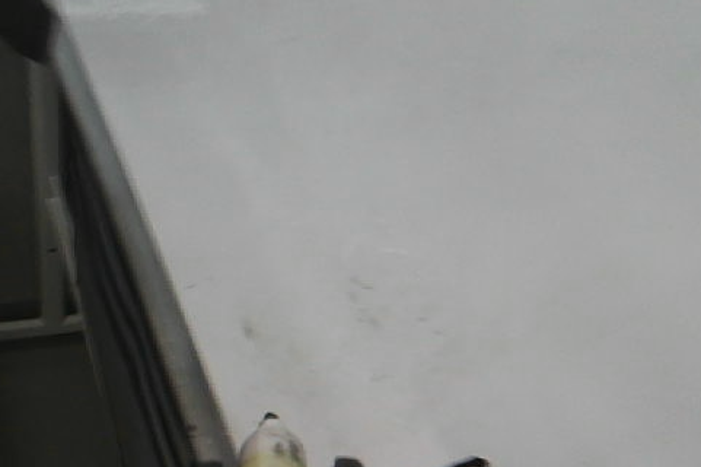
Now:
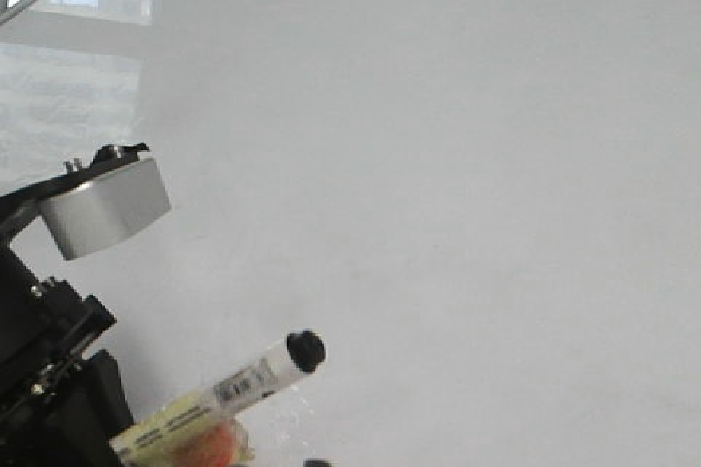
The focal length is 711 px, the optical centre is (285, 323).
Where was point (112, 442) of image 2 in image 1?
moved
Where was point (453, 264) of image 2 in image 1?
[634, 63]
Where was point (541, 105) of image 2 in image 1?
out of view
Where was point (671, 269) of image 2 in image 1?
out of view
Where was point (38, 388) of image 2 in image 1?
moved
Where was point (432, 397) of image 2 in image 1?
[594, 231]
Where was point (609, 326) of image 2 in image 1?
out of view
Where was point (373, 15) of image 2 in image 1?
out of view
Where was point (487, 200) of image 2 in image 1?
out of view
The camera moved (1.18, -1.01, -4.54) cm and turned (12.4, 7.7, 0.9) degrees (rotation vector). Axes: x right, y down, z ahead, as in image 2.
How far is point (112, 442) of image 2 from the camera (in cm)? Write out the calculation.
Same point in image 1: it moved, so can't triangulate
Depth ≈ 29.4 cm
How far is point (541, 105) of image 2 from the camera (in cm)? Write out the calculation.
Same point in image 1: out of view, so can't triangulate
Depth ≈ 39.2 cm
